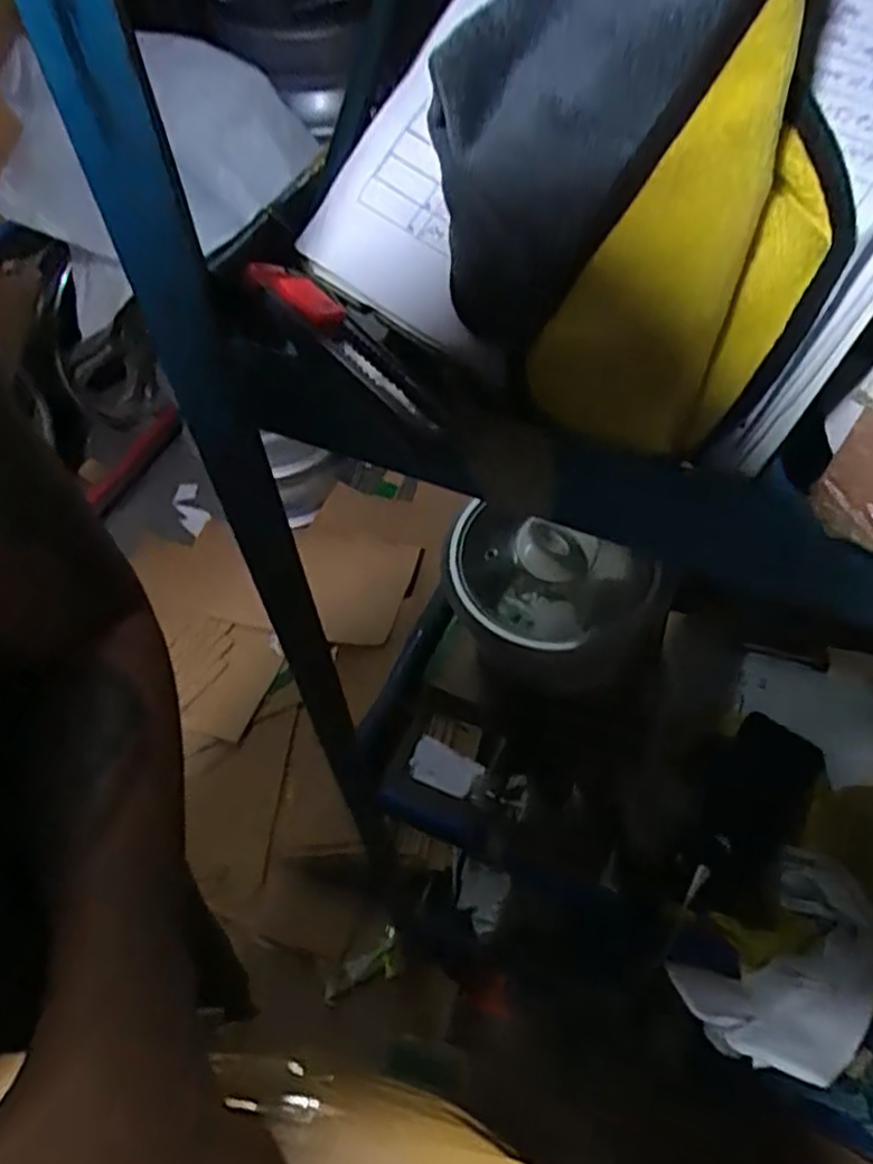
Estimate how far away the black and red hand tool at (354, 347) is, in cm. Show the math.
Edges: (246, 265), (439, 425)
Physical span across the view ≈ 10.1 cm
Span in the image = √((439 − 246)² + (425 − 265)²) = 251 px
Focal length ≈ 790 px
Depth = focal length × physical span / span in the image = 790 × 10.1 / 251 = 31.8 cm
